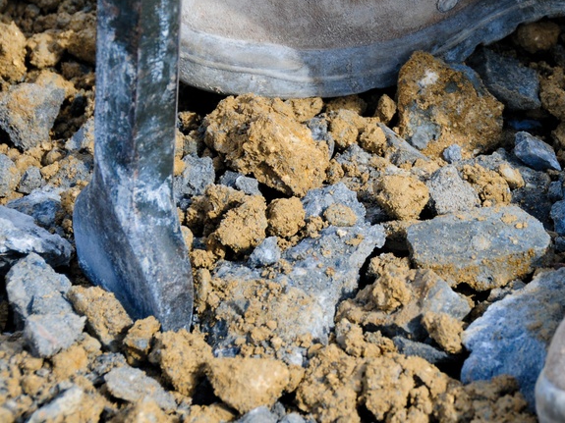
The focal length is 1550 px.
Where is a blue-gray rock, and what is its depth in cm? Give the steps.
Pixel: (294, 290)
Opposite edges: (209, 341), (384, 237)
Size in the image = √((384 - 209)² + (341 - 237)²) = 204 px
True size ≈ 8.3 cm
Distance = focal length × true size / size in the image = 1550 × 8.3 / 204 = 63.1 cm
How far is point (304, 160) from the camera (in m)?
0.689
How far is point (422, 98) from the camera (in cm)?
74.4
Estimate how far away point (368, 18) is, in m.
0.755
